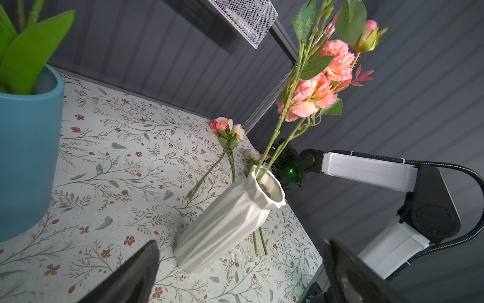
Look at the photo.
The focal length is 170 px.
**If the lens is focused on the long leaf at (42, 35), should I tell the photographer to turn the focus nearer or farther to sharpen the pink-budded flower at (313, 96)?
Options: nearer | farther**
farther

**With only the camera's flash lighting them and equally reflective surfaces, which should I tell someone will look brighter, the long leaf or the white vase?
Options: the long leaf | the white vase**
the long leaf

**If the image were flipped left-to-right, on which side of the long leaf would the white vase be, right or left?
Options: right | left**
left

**Trimming one side off the image so that the long leaf stays in, which side goes, the right or left?
Options: left | right**
right

**If the image were mirrored left-to-right, which side would the pink-budded flower at (313, 96) be on relative to the white vase, right or left?
Options: left | right**
left

